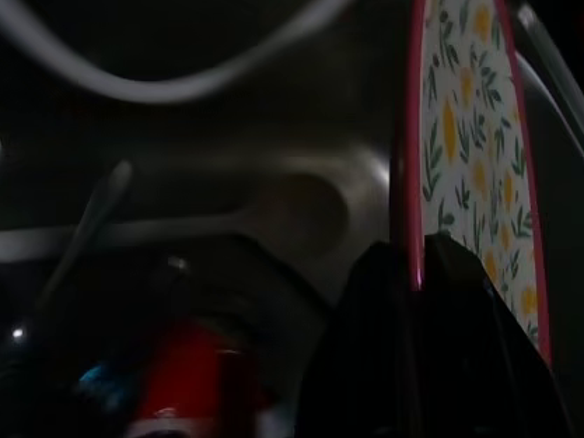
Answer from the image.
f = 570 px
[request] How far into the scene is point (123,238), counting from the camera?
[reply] 376 millimetres
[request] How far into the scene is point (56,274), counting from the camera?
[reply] 342 millimetres
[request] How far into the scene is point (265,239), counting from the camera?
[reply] 445 millimetres
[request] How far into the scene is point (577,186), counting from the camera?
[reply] 412 millimetres
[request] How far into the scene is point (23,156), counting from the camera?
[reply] 344 millimetres
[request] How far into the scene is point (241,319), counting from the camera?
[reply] 401 millimetres
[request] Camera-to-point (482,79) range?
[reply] 197 millimetres
